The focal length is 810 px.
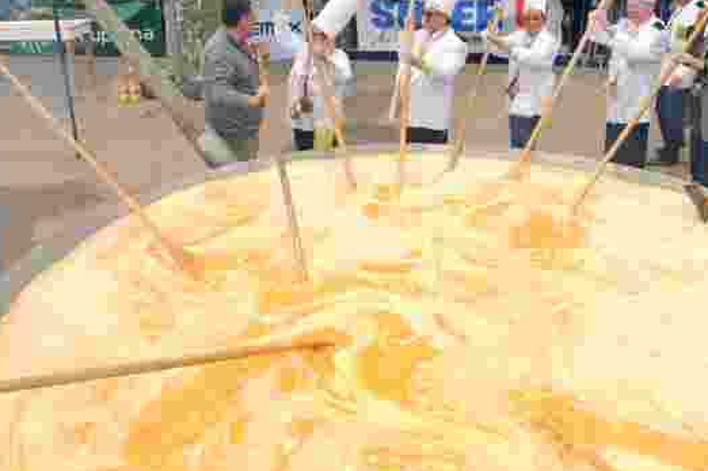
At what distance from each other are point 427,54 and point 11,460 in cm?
393

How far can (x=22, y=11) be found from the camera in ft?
44.8

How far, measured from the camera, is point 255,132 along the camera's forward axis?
584cm

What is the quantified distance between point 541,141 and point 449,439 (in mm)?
5842

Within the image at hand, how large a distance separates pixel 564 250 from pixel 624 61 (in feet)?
10.0

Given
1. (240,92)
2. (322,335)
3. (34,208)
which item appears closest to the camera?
(322,335)

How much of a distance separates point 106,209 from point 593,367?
2.31m

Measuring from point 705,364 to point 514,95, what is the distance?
372cm

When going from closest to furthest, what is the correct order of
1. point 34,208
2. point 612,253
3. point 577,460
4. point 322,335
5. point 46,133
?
point 577,460 < point 322,335 < point 612,253 < point 34,208 < point 46,133

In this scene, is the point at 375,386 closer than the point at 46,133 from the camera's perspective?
Yes

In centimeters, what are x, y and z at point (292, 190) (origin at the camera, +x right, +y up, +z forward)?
(-31, 22, 411)

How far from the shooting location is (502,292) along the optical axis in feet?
10.5

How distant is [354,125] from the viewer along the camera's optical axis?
8.88 meters

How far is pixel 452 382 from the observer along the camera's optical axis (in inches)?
106

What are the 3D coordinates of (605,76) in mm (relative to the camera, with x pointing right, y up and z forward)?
(3004, 1870, 10151)

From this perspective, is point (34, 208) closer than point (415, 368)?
No

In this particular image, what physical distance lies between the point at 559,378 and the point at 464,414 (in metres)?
0.39

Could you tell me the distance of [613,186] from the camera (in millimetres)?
4068

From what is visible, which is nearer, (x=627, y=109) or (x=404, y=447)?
(x=404, y=447)

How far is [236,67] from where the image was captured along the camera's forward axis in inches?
218

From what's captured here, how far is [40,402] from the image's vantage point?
2634 mm

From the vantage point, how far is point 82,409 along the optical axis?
2.61 m

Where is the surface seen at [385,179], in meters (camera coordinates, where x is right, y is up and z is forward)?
(0.16, 0.28, 4.21)
